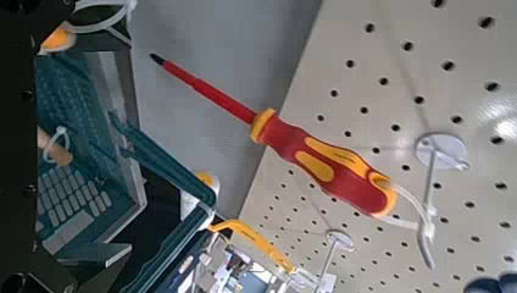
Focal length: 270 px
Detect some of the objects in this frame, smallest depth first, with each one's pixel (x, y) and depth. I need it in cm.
1. red yellow screwdriver: [342, 173]; 15.6 cm
2. white cable tie: [426, 213]; 16.3 cm
3. white pegboard hook: [434, 150]; 20.7 cm
4. white cable tie: [210, 211]; 23.3 cm
5. yellow tool handle: [238, 226]; 31.7 cm
6. white cable tie: [60, 131]; 32.3 cm
7. white pegboard hook: [339, 239]; 33.2 cm
8. white keyboard: [68, 203]; 34.8 cm
9. teal plastic crate: [90, 199]; 35.9 cm

